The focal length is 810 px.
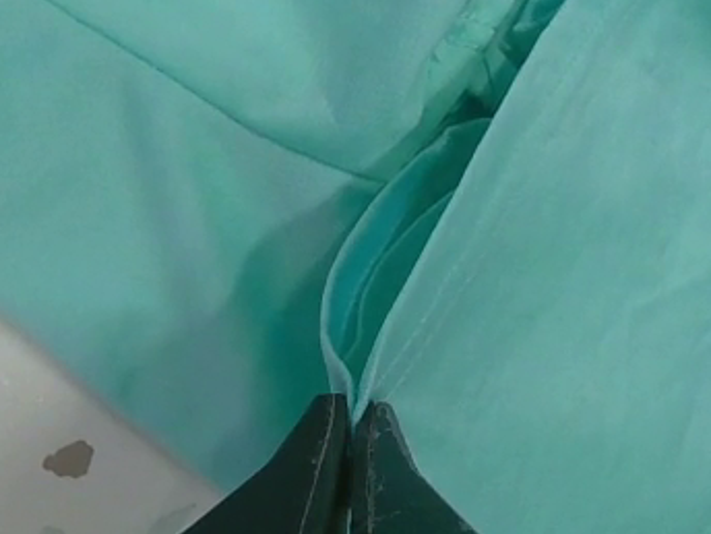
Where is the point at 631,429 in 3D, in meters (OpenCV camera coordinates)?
(0.079, 0.046, 0.225)

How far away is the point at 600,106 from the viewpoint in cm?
21.5

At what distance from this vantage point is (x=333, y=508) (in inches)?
3.75

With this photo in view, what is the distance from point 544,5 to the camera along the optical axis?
0.728ft

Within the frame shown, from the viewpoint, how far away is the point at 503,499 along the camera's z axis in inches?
8.29

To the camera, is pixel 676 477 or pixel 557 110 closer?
pixel 557 110

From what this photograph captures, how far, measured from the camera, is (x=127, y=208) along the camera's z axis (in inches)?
7.71

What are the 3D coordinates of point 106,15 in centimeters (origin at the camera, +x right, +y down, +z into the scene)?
(-5.9, -6.0, 19.5)

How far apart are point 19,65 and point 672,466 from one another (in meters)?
0.203

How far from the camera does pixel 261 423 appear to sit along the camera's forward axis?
20.1 cm

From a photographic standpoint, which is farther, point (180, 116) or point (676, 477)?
point (676, 477)

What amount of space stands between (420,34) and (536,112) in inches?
1.44

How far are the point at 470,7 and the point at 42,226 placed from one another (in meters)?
0.123

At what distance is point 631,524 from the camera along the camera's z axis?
0.732 feet

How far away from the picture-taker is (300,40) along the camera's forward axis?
206 mm

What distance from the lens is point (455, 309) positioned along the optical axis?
20.2cm

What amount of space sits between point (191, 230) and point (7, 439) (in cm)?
6.4

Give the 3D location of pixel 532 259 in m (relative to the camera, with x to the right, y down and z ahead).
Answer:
(0.047, -0.002, 0.211)

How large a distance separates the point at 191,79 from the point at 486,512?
5.23 inches

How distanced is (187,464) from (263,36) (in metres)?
0.108
